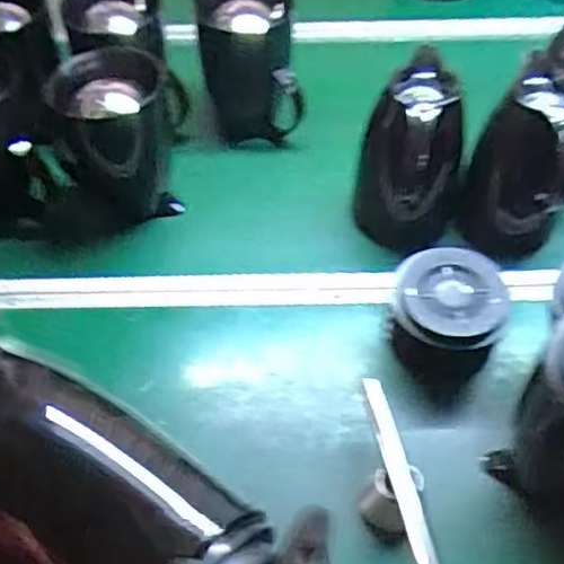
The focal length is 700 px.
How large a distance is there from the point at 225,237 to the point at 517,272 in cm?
38.6

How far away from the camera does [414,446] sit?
720 millimetres

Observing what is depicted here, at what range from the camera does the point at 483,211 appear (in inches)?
33.72

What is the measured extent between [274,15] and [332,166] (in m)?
0.211

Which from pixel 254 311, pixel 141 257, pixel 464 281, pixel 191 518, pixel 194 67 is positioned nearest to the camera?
pixel 191 518

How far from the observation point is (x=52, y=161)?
2.985ft

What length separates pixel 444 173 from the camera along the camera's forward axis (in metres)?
0.834

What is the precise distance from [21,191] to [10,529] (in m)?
0.665

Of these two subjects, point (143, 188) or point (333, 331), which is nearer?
point (333, 331)

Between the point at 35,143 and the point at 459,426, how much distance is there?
2.031ft

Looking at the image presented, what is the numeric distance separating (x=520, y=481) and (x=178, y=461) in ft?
1.450

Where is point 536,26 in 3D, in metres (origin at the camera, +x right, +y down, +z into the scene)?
(0.400, -0.402, 1.127)

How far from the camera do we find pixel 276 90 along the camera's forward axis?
984mm

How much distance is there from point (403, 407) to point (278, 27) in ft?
1.764

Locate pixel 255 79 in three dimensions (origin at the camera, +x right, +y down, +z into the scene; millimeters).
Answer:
(-37, -283, 988)

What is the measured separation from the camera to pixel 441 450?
0.710m

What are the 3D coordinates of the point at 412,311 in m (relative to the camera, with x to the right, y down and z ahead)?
(0.137, 0.032, 0.736)

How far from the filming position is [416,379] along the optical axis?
760 millimetres

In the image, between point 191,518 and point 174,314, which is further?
point 174,314

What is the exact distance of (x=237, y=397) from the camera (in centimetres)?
74.5

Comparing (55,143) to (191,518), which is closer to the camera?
(191,518)

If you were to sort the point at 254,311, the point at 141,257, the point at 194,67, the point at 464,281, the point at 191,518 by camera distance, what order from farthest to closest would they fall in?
the point at 194,67, the point at 141,257, the point at 254,311, the point at 464,281, the point at 191,518

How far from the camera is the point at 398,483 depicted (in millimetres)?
617
